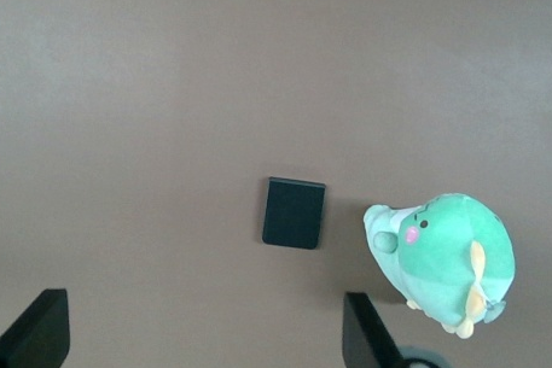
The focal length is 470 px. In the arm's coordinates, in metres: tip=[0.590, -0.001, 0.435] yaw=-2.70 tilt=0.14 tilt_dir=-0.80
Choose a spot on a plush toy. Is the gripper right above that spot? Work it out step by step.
Plush toy: pixel (443, 260)
Where the gripper would land: (245, 186)
Error right in the picture: about 0.185 m
Error up in the picture: about -0.052 m
Picture right, in the arm's axes = (cos(yaw), sin(yaw)) = (cos(-2.70), sin(-2.70)) = (-0.904, -0.427)
Picture up, in the arm's axes = (-sin(yaw), cos(yaw)) = (0.427, -0.904)
Move = error right * picture right + error up * picture up = 0.185 * (-0.904, -0.427) + (-0.052) * (0.427, -0.904) = (-0.189, -0.032) m
Goal = tip + move = (0.590, -0.001) + (-0.189, -0.032) = (0.401, -0.033) m
Length of the move = sqrt((-0.189)^2 + (-0.032)^2) = 0.192 m
Lined up (within 0.02 m)? 0.192 >= 0.02, so no
